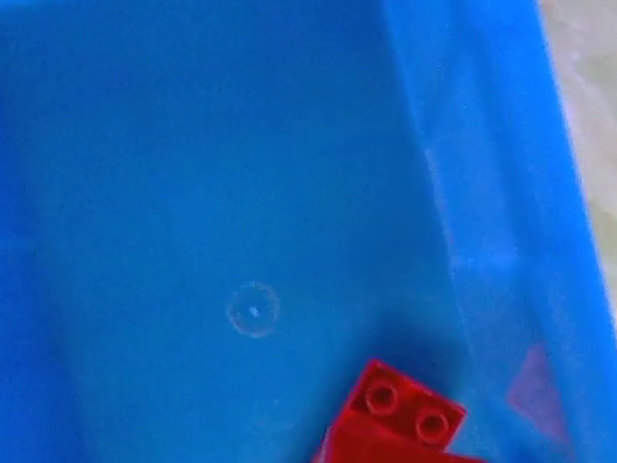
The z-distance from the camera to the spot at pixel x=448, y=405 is eighteen centimetres.
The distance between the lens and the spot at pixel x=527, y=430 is thirteen centimetres.
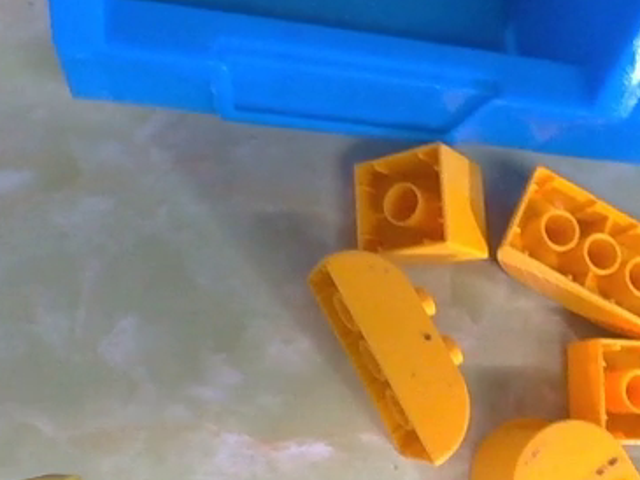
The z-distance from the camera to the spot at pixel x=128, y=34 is sixteen centimetres.
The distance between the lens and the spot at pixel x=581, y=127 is nineteen centimetres.
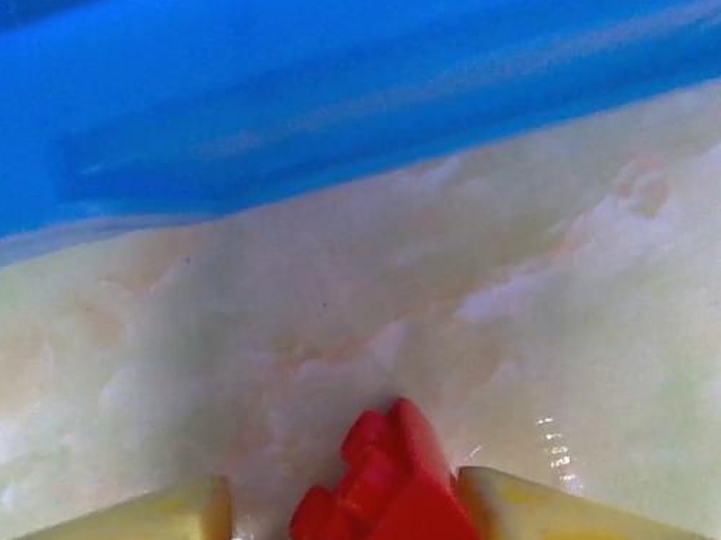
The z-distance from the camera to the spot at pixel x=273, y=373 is ten centimetres.
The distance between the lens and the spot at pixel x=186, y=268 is ten centimetres.
